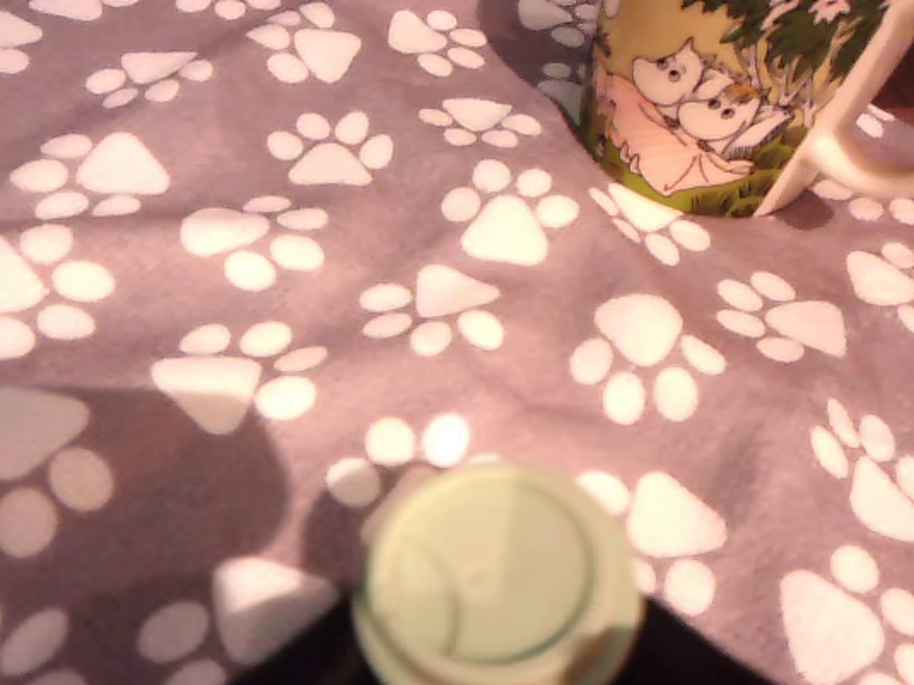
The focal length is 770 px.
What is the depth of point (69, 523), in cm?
13.4
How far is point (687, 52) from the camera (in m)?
0.176
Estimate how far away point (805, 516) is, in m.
0.153
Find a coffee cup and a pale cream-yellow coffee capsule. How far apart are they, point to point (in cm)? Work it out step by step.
Coffee cup: pixel (713, 93), depth ≈ 18.0 cm
Pale cream-yellow coffee capsule: pixel (498, 590), depth ≈ 8.9 cm
Difference in the image plane ≈ 10.9 cm
Depth difference = 18.0 - 8.9 = 9.1 cm
Distance = √(difference in the image plane² + depth difference²) = √(10.9² + 9.1²) = 14.2 cm
